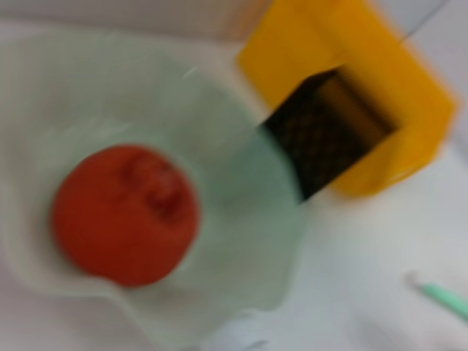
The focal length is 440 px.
How wide is the orange located at x=124, y=212 from the gripper's point of view, in cm? Format: JSON
=> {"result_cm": 8.2}
Which is farther from the spot the photo was taken from, the orange located at x=124, y=212 or the plate located at x=241, y=183? Format: JSON
=> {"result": "plate"}
What depth does the camera see the pen holder located at x=325, y=139 at, in cm? Format: JSON
=> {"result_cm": 35.5}
How far into the scene is the trash can located at x=380, y=66, counting from the camera, in cm? Format: JSON
=> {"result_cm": 51.9}
